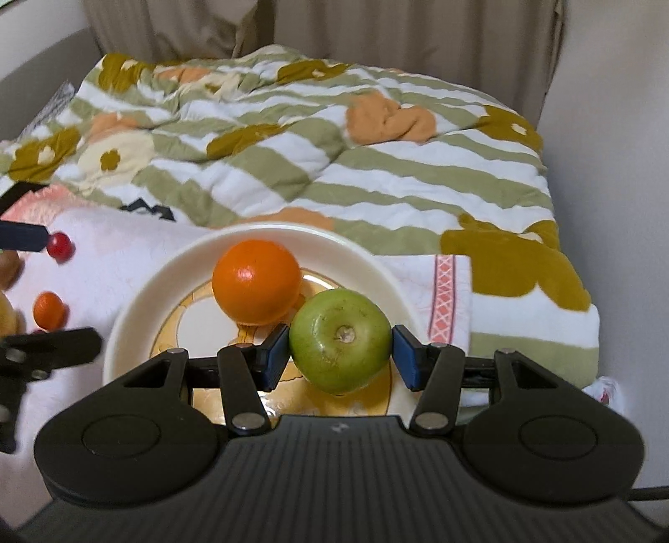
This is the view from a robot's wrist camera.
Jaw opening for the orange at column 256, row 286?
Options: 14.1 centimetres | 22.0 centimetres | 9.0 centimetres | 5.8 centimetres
5.8 centimetres
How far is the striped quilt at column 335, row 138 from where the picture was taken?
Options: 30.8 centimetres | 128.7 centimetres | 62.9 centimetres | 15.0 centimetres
62.9 centimetres
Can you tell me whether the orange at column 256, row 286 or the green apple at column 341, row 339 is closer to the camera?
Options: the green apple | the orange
the green apple
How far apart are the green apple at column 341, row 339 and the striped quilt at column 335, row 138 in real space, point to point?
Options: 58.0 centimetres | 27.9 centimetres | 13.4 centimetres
58.0 centimetres
